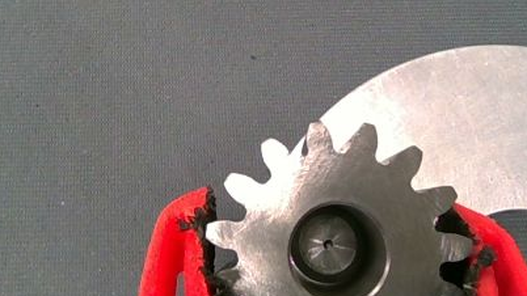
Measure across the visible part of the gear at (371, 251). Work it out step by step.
Real size ≈ 3.5 cm
Endpoints: (225, 283), (456, 234)
Size in the image = √((456 − 225)² + (283 − 234)²) = 236 px
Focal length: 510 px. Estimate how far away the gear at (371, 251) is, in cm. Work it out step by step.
Depth = focal length × real size / size in the image = 510 × 3.5 / 236 = 7.6 cm
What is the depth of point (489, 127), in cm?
12.4
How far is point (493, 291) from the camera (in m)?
0.07
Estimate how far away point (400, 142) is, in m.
0.12
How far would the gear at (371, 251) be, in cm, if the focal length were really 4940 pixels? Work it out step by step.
Depth = focal length × real size / size in the image = 4940 × 3.5 / 236 = 73.3 cm
